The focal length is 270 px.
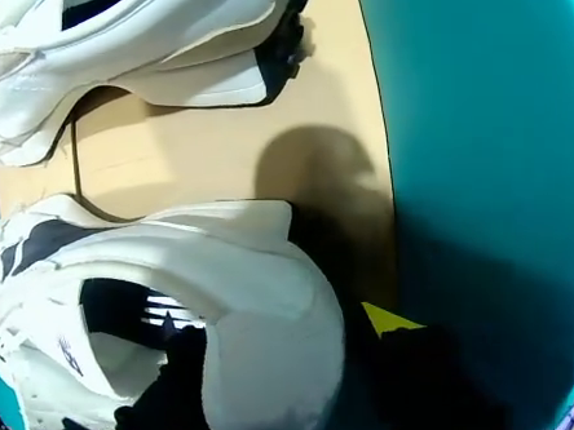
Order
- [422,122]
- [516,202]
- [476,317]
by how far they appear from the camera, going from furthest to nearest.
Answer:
[422,122]
[476,317]
[516,202]

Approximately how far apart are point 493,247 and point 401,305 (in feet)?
0.336

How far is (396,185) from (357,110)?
50 mm

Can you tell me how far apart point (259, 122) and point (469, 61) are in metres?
0.114

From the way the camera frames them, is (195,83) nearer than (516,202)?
No

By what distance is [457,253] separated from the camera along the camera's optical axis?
0.310ft

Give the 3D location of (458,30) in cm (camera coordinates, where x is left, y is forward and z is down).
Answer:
(-5.5, 6.2, -6.2)

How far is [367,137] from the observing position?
152 millimetres

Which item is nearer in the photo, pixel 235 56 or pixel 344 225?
pixel 235 56

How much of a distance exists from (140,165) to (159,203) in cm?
2.7

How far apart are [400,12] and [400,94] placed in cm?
4.4

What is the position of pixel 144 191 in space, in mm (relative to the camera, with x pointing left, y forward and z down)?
(90, 156, -14)

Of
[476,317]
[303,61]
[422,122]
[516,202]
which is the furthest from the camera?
[303,61]

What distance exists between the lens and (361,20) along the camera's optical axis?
0.140 m

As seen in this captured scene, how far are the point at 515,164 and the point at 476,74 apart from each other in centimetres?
3.2

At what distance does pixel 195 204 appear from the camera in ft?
0.480

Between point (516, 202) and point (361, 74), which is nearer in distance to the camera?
point (516, 202)

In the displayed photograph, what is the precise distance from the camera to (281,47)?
11.7 centimetres

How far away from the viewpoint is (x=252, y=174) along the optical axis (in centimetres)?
15.4

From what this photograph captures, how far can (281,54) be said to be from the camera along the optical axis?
12.2cm

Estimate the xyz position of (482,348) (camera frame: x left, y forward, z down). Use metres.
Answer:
(-0.073, 0.076, 0.052)

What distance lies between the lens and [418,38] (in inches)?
3.49

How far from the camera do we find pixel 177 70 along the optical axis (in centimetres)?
10.5
